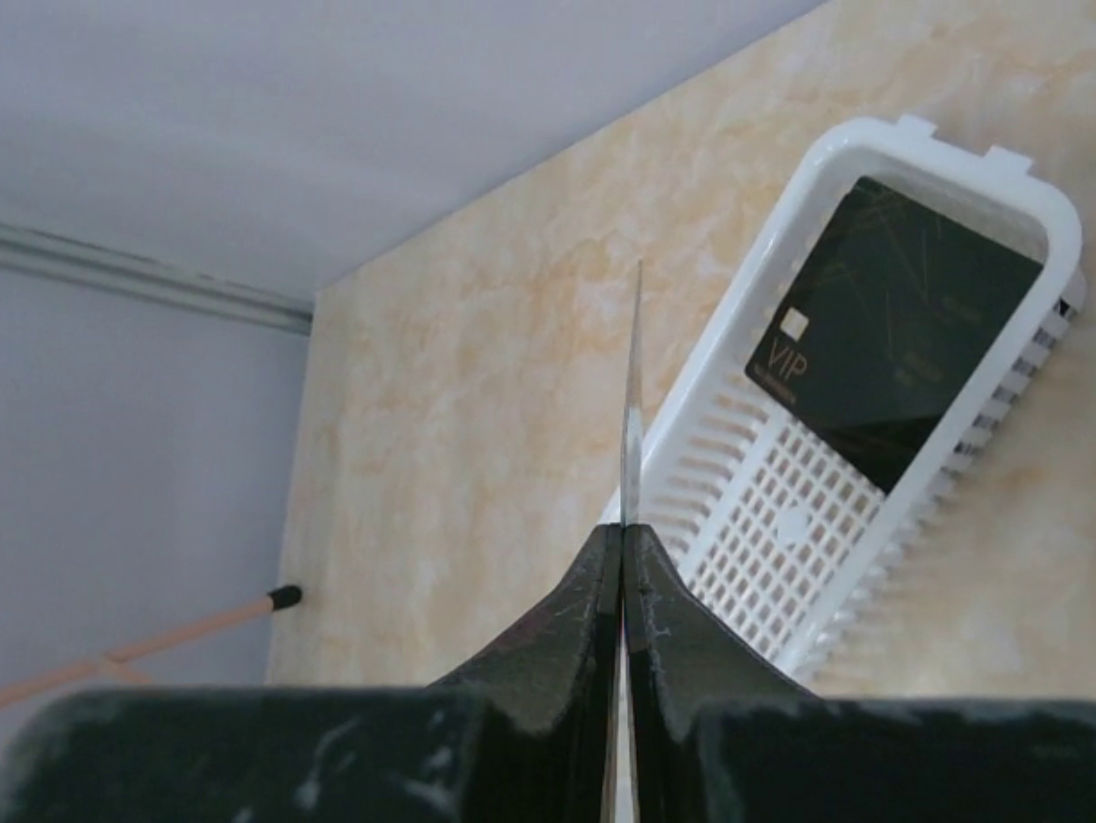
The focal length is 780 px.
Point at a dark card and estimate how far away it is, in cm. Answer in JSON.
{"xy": [905, 292], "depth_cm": 24.8}
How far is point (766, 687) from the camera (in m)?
0.073
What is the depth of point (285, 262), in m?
0.704
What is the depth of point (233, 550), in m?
0.744
